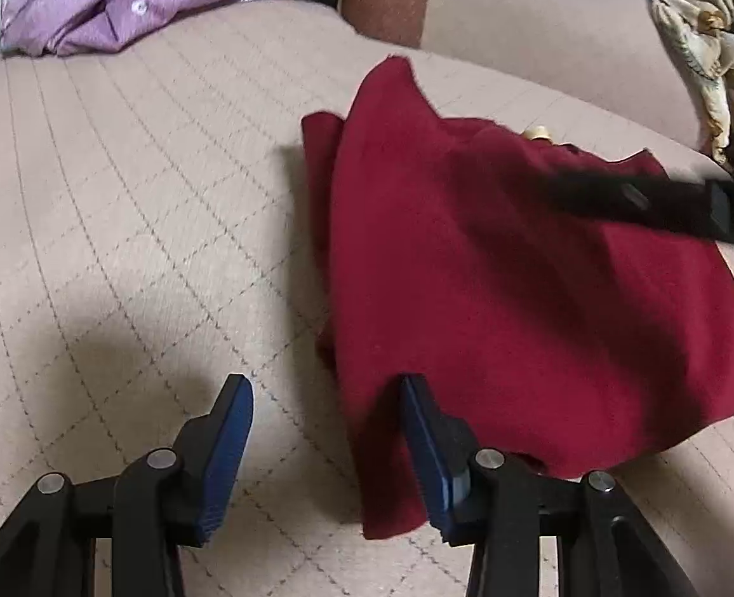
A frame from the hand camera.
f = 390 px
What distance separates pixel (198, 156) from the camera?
It's roughly 21.8cm from the lens.
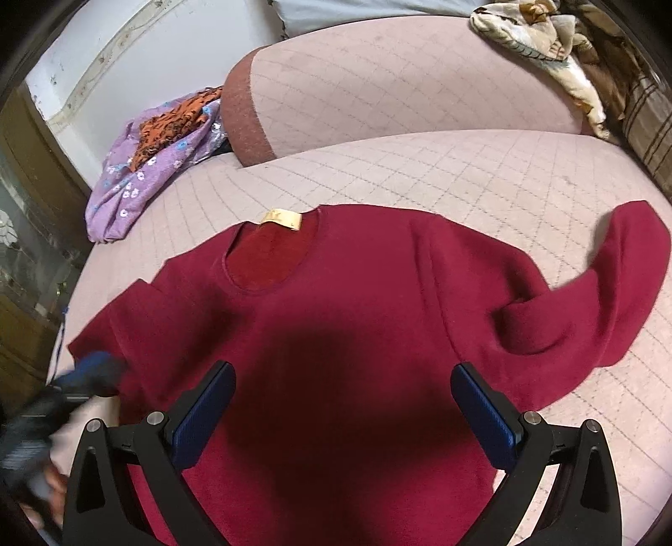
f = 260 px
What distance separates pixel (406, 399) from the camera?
It's roughly 14.1cm from the lens.
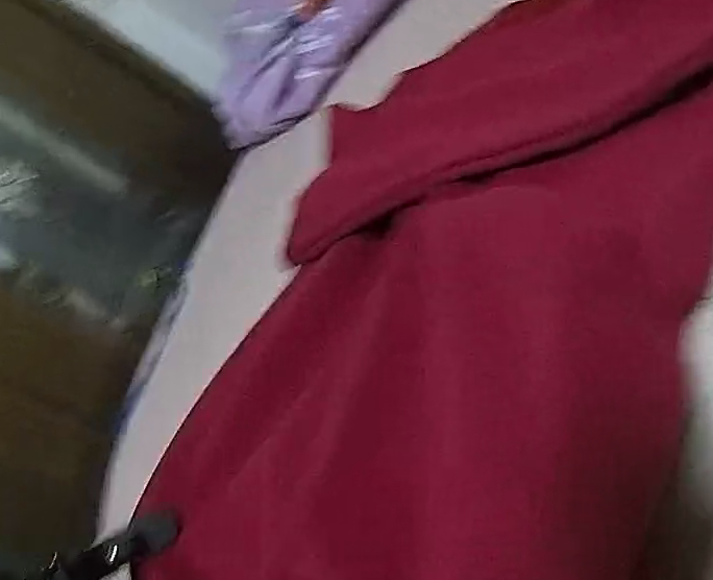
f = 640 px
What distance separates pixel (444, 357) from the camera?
It's roughly 21.1cm from the lens.
